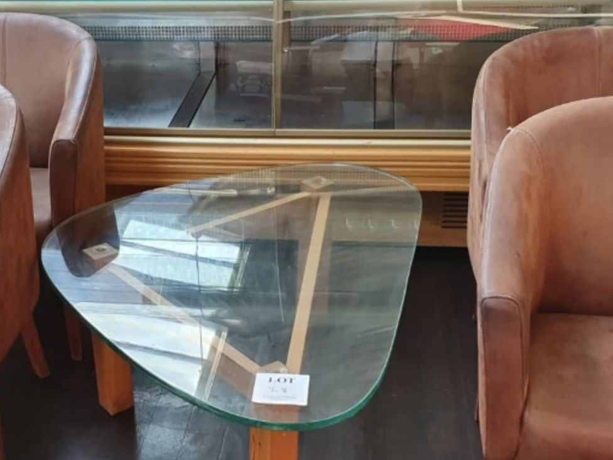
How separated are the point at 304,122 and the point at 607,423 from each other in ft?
5.10

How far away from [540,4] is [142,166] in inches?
52.1

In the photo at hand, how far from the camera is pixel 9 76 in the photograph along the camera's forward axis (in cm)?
259

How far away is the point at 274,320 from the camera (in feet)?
5.91

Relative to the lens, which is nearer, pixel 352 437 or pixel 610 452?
pixel 610 452

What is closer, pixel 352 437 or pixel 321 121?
pixel 352 437

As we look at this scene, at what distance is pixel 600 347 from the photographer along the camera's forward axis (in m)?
1.75

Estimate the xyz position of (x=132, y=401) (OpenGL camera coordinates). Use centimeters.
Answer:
(-47, -46, -226)

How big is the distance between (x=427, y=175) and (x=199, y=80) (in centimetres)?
84

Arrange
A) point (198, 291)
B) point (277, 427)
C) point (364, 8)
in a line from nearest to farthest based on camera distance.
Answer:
point (277, 427) < point (198, 291) < point (364, 8)

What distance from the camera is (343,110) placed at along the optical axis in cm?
288

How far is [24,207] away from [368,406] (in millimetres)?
1028

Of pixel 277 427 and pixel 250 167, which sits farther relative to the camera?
pixel 250 167

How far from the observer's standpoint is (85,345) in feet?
8.17

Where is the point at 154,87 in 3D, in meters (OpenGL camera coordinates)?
(-0.53, 0.49, -2.99)

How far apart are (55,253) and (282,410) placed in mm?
860

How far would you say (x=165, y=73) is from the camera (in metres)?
3.02

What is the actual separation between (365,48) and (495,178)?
3.88 feet

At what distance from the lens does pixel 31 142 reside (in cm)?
261

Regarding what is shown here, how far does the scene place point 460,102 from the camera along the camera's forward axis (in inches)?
114

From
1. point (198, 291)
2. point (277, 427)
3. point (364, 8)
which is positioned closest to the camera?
point (277, 427)

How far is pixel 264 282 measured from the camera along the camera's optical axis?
6.48 feet

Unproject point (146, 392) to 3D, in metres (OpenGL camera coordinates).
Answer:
(-0.45, -0.45, -2.33)
